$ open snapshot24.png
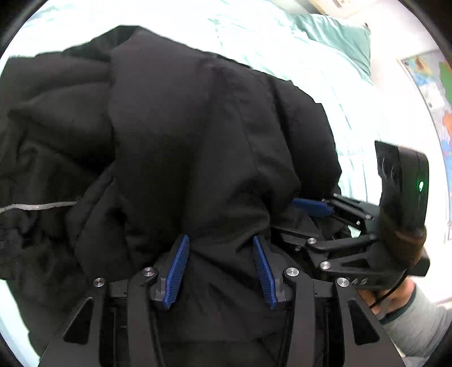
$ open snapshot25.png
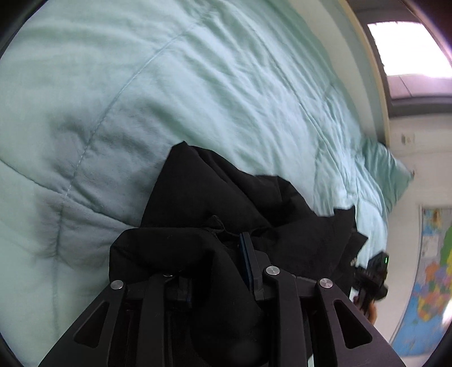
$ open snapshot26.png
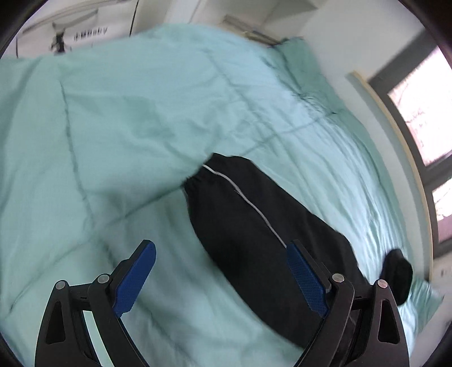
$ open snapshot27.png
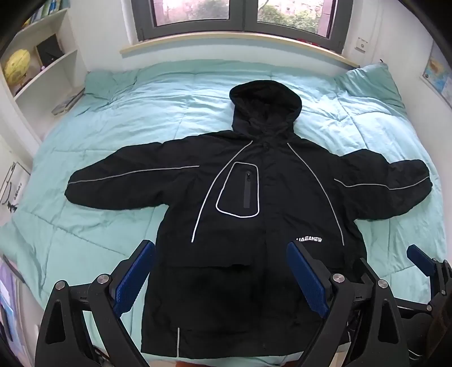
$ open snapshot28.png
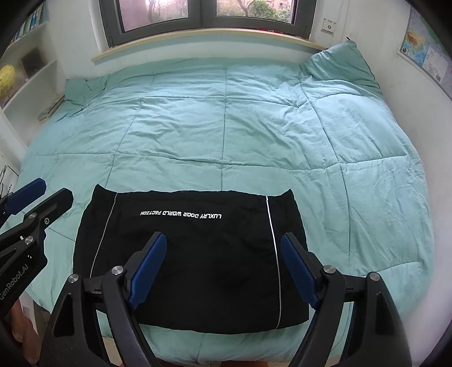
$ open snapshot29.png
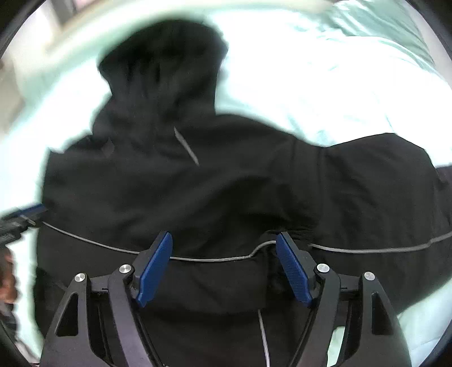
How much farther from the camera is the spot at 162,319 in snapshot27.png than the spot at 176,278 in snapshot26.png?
99 mm

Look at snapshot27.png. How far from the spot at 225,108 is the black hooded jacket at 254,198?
about 370 mm

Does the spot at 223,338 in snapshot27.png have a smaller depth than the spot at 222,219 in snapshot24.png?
nope

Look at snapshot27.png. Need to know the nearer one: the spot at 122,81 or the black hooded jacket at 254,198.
the black hooded jacket at 254,198

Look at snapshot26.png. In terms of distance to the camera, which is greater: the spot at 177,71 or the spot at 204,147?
the spot at 177,71

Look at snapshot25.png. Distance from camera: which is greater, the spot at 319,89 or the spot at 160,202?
the spot at 319,89

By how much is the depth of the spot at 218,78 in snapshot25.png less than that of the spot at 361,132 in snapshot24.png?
205 mm

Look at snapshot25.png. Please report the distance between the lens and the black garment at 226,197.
about 140 mm

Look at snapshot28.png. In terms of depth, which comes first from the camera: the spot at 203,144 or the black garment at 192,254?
the black garment at 192,254

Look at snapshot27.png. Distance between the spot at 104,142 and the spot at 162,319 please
about 596 mm

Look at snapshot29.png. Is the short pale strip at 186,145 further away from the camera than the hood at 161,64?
nope

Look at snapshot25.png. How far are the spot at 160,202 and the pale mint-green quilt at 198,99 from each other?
about 92 mm

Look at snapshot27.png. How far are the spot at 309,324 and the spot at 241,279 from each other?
about 178 mm

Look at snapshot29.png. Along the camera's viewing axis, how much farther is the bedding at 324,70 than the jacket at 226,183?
about 75 mm

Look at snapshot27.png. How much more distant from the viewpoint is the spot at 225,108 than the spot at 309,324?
about 349 mm

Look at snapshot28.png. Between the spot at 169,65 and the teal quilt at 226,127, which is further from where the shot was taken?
the spot at 169,65

